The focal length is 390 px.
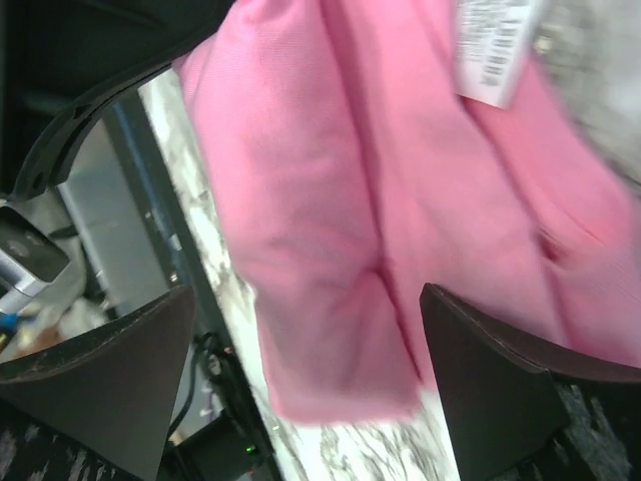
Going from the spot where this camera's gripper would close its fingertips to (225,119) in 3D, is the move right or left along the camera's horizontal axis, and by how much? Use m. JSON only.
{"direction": "left", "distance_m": 0.032}

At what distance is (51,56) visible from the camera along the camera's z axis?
14.3cm

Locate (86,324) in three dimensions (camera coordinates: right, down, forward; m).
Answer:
(-0.555, 0.191, 0.913)

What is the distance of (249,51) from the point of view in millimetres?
139

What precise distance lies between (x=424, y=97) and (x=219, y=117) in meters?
0.08

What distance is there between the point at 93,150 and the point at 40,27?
399 mm

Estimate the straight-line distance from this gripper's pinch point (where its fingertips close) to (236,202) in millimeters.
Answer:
46

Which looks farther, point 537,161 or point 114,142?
point 114,142

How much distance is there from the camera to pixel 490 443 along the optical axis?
3.52 inches

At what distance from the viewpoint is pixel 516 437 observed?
0.252ft

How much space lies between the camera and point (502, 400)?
8.3 cm

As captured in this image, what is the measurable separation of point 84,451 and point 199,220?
256 millimetres

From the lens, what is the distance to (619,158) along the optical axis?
0.337 feet

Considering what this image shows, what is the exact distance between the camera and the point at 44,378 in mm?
69

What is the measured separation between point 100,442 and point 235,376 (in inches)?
12.46

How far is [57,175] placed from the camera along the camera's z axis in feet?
0.58

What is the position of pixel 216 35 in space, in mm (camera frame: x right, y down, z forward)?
(-41, -79, 148)

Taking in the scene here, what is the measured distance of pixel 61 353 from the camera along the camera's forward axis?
86mm

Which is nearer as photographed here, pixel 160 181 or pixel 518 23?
pixel 518 23

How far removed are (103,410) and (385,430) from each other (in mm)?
182

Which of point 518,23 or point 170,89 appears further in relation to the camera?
point 170,89

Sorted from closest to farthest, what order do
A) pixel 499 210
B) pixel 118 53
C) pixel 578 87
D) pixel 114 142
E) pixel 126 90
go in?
pixel 578 87 < pixel 499 210 < pixel 118 53 < pixel 126 90 < pixel 114 142

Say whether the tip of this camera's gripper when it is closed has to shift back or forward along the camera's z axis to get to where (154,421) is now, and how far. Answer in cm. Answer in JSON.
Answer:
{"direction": "back", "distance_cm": 3.7}

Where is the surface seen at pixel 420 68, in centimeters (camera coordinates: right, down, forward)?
(3.3, -5.9, 13.3)

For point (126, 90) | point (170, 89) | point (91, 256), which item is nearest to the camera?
point (126, 90)

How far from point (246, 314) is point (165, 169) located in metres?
0.14

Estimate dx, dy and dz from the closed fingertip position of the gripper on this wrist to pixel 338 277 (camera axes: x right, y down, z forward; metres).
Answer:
(0.012, -0.005, 0.013)
